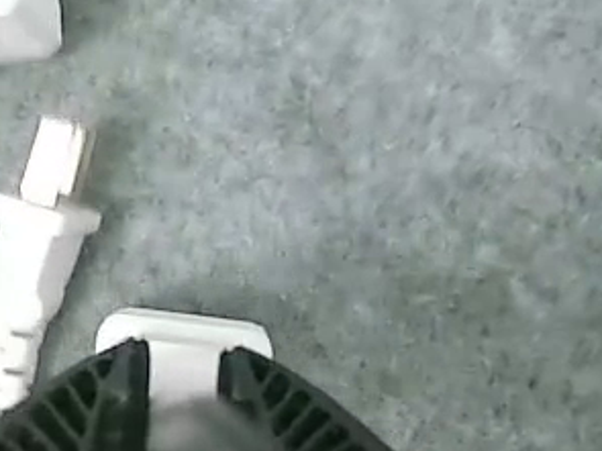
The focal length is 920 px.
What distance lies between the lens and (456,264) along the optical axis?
19.1cm

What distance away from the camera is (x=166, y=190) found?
18.9 cm

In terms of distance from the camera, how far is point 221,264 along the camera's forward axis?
18.8 cm

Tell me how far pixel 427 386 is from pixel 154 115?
7.8cm

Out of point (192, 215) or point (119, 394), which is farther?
point (192, 215)

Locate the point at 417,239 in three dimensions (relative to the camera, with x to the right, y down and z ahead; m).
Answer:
(0.023, 0.003, 0.191)

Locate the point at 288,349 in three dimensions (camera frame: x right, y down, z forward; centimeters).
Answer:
(-0.3, 2.5, 18.6)

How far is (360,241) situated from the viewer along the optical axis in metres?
0.19

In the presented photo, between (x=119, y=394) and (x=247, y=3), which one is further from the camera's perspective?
(x=247, y=3)

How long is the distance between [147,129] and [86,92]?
15 millimetres

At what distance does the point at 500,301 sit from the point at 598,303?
19mm

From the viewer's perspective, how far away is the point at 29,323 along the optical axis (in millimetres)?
178

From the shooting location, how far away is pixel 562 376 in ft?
0.62

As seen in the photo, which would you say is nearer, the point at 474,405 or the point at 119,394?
the point at 119,394

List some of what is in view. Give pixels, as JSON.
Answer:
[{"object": "white socket block", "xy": [176, 339]}]

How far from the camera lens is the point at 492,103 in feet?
0.65

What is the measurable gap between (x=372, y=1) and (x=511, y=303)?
0.07m

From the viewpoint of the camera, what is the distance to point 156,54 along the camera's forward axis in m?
0.19
